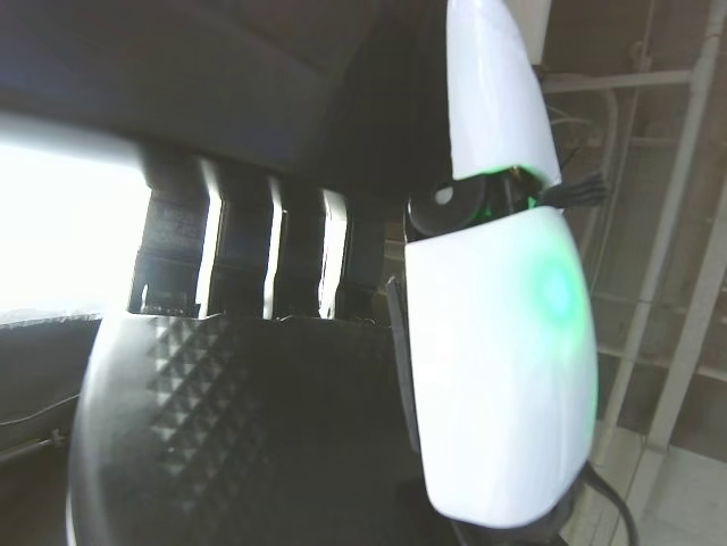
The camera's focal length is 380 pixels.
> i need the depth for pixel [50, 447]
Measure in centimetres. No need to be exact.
48 cm or so.
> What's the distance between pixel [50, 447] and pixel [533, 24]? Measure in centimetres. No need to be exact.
Roughly 202 cm.
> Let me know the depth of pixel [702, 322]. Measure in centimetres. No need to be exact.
196 cm, roughly.
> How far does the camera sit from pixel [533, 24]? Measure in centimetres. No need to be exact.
I'd say 154 cm.
